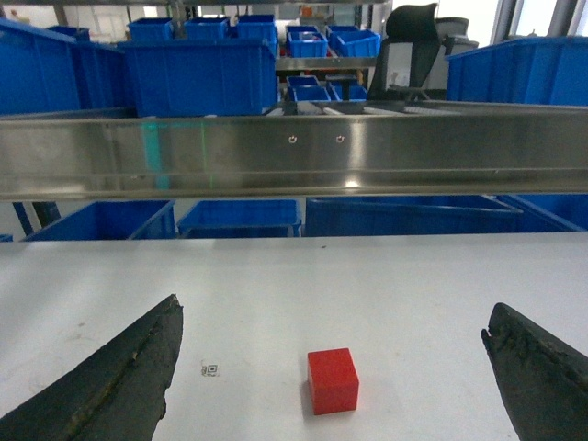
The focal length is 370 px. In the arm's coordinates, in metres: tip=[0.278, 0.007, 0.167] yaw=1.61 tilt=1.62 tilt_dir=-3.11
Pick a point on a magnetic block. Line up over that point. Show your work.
Magnetic block: at (331, 380)
Going straight down, the gripper lands: below the picture
Error right in the picture ≈ 0.009 m
Error up in the picture ≈ 0.119 m
Picture right, in the arm's axes = (cos(yaw), sin(yaw)) = (cos(1.61), sin(1.61)) = (-0.039, 0.999)
Picture up, in the arm's axes = (-sin(yaw), cos(yaw)) = (-0.999, -0.039)
Move = error right × picture right + error up × picture up = 0.009 × (-0.039, 0.999) + 0.119 × (-0.999, -0.039) = (-0.119, 0.004) m
New position = tip + move = (0.278, 0.007) + (-0.119, 0.004) = (0.159, 0.011) m
Distance to move = √((-0.119)² + 0.004²) = 0.119 m
Already lined up (within 0.02 m)? 0.119 ≥ 0.02, so no
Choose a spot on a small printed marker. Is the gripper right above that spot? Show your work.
Small printed marker: at (210, 369)
Going straight down, the gripper lands: below the picture
Error right in the picture ≈ -0.098 m
Error up in the picture ≈ 0.160 m
Picture right, in the arm's axes = (cos(yaw), sin(yaw)) = (cos(1.61), sin(1.61)) = (-0.039, 0.999)
Picture up, in the arm's axes = (-sin(yaw), cos(yaw)) = (-0.999, -0.039)
Move = error right × picture right + error up × picture up = -0.098 × (-0.039, 0.999) + 0.160 × (-0.999, -0.039) = (-0.156, -0.104) m
New position = tip + move = (0.278, 0.007) + (-0.156, -0.104) = (0.122, -0.097) m
Distance to move = √((-0.156)² + (-0.104)²) = 0.187 m
Lined up (within 0.02 m)? 0.187 ≥ 0.02, so no
